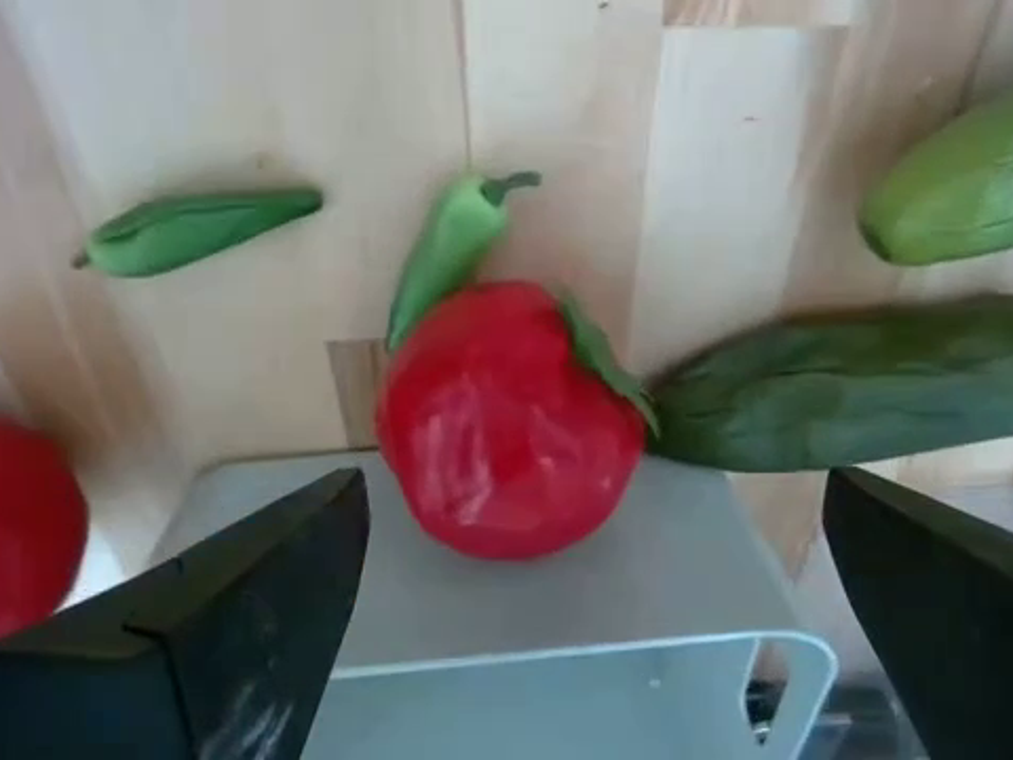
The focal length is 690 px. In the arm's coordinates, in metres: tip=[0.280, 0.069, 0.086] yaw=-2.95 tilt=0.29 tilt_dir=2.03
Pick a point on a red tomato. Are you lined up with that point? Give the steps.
Red tomato: at (509, 433)
Where the gripper would land: (565, 326)
Offset right in the image ≈ -0.013 m
Offset up in the image ≈ -0.015 m
Image right, in the arm's axes = (cos(yaw), sin(yaw)) = (cos(-2.95), sin(-2.95)) = (-0.982, -0.190)
Image up, in the arm's axes = (-sin(yaw), cos(yaw)) = (0.190, -0.982)
Move = offset right * image right + offset up * image up = -0.013 * (-0.982, -0.190) + (-0.015) * (0.190, -0.982) = (0.010, 0.017) m
New position = tip + move = (0.280, 0.069) + (0.010, 0.017) = (0.290, 0.086) m
Distance to move = sqrt(0.010^2 + 0.017^2) = 0.01972 m
Lined up (within 0.02 m)? 0.01972 < 0.02, so yes
